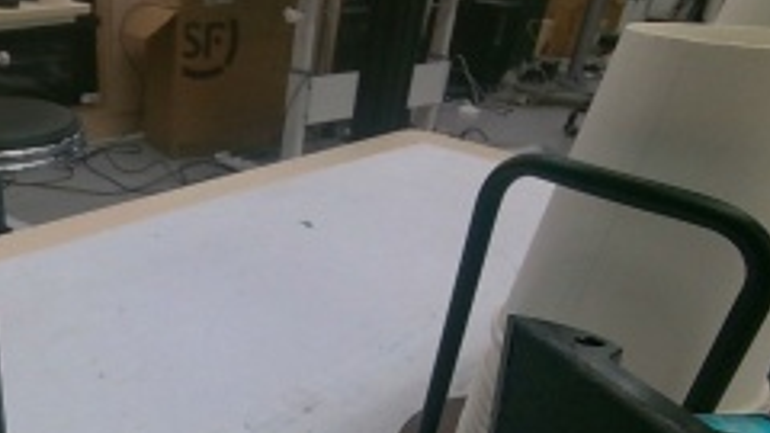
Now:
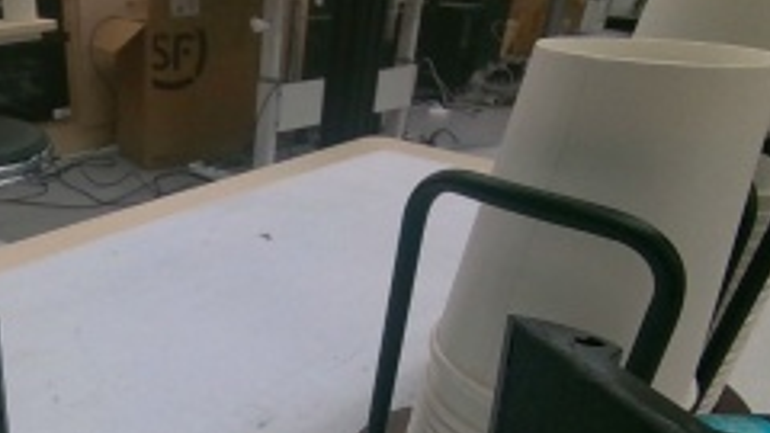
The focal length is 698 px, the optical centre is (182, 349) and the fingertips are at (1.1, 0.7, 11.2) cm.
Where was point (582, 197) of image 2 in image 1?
[671, 182]
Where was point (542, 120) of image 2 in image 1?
[630, 104]
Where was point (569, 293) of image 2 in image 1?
[646, 283]
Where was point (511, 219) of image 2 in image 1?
[592, 205]
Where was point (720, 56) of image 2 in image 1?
out of view
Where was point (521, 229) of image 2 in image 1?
[600, 217]
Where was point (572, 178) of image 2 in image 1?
[659, 164]
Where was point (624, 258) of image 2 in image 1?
[711, 247]
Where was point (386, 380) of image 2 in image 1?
[445, 366]
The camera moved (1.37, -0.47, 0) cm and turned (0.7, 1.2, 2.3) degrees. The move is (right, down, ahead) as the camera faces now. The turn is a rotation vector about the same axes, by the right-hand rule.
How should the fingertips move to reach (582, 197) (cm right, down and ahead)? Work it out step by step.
Match in image 1: (671, 182)
Lens distortion: small
Without the rotation = (671, 182) rotated by (-0.7, -1.2, -2.3) degrees = (641, 174)
Shift in x = 641 - 582 = 59 px
Pixels from centre = 641 - 182 = 459 px
Depth = (focal length * move right - pixels from centre * move ahead) / shift = (698 * 1.37 - 459 * 0) / 59 = (956.26 - 0) / 59 = 956.26 / 59 = 16.2 cm
Right of the camera = (x - centre x) * depth / focal length = (582 - 182) * 16.2 / 698 = 9.3 cm
Down from the camera = (y - centre y) * depth / focal length = (197 - 349) * 16.2 / 698 = -3.5 cm
From the fingertips = (right, down, depth) - fingertips = (9.3, -3.5, 16.2) - (1.1, 0.7, 11.2) = (8.2, -4.2, 5.0) cm
Between the fingers? no
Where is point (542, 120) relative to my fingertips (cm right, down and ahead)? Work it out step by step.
Match in image 1: (630, 104)
Lens distortion: small
Without the rotation = (630, 104) rotated by (-0.7, -1.2, -2.3) degrees = (598, 99)
Shift in x = 598 - 542 = 56 px
Pixels from centre = 598 - 182 = 416 px
Depth = (focal length * move right - pixels from centre * move ahead) / shift = (698 * 1.37 - 416 * 0) / 56 = (956.26 - 0) / 56 = 956.26 / 56 = 17.1 cm
Right of the camera = (x - centre x) * depth / focal length = (542 - 182) * 17.1 / 698 = 8.8 cm
Down from the camera = (y - centre y) * depth / focal length = (120 - 349) * 17.1 / 698 = -5.6 cm
From the fingertips = (right, down, depth) - fingertips = (8.8, -5.6, 17.1) - (1.1, 0.7, 11.2) = (7.7, -6.3, 5.9) cm
Between the fingers? no
